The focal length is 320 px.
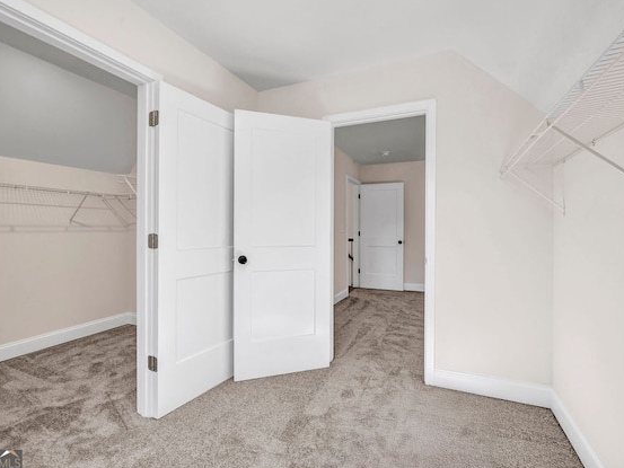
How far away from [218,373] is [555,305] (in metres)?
2.25

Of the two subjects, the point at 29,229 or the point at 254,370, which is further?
the point at 29,229

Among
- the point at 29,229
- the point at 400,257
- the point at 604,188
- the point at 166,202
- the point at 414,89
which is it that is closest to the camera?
the point at 604,188

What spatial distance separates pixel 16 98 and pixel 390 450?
3431 mm

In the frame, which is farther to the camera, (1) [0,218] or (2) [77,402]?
(1) [0,218]

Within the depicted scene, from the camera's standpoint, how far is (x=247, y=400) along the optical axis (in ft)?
6.78

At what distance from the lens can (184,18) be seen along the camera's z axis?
1.96 m

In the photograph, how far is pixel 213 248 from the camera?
2261 mm

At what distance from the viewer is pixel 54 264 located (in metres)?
3.04

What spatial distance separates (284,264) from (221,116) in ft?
3.80

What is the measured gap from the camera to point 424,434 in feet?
5.72

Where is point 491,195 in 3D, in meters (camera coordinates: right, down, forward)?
(1.19, -0.25, 2.14)

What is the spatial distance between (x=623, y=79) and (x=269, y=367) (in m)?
2.39

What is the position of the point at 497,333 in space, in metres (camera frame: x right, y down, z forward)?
(1.23, 0.66, 2.15)

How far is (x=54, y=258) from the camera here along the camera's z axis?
120 inches

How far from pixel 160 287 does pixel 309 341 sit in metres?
1.20

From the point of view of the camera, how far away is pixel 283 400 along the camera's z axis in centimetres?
207

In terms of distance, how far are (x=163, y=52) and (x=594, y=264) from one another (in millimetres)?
2628

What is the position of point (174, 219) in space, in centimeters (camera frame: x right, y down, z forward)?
(-83, -9, 195)

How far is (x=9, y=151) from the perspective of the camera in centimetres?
266

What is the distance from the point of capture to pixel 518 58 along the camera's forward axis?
1.78 m

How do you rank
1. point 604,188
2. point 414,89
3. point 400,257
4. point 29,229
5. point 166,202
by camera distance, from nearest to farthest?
point 604,188
point 166,202
point 414,89
point 29,229
point 400,257

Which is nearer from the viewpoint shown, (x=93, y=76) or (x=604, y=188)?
(x=604, y=188)
